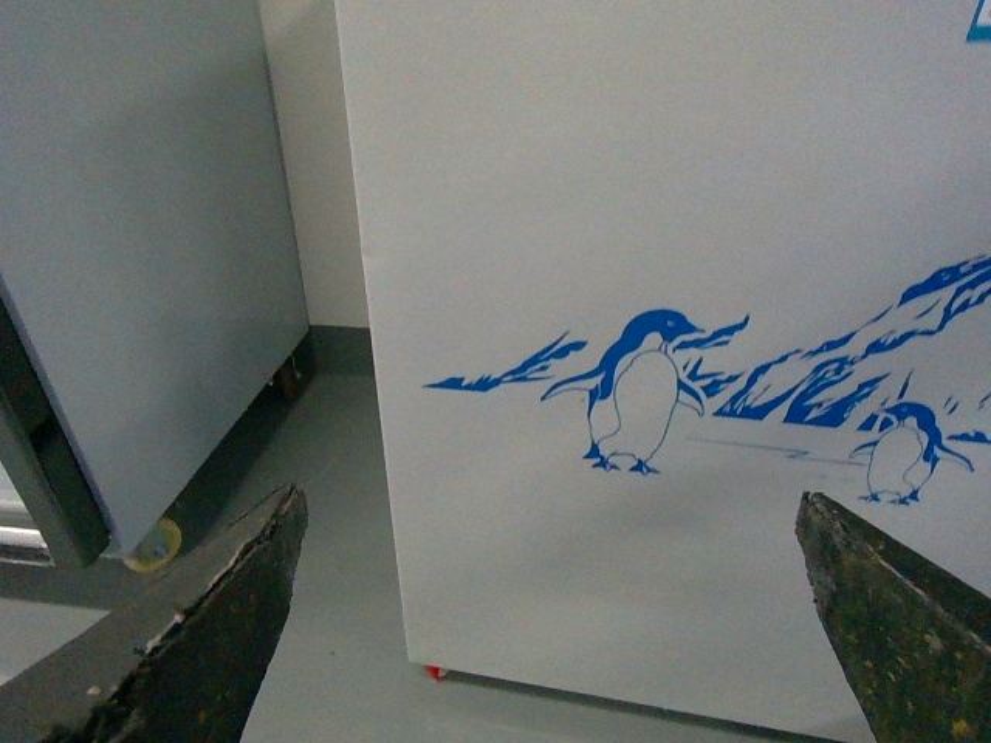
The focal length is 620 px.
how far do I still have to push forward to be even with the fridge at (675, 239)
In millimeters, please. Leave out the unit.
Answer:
258
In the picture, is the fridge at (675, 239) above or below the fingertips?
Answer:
above
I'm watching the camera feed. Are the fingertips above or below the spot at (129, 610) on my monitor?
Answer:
above
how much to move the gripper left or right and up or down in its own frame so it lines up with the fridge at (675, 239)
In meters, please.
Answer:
0.092 right and 0.034 down
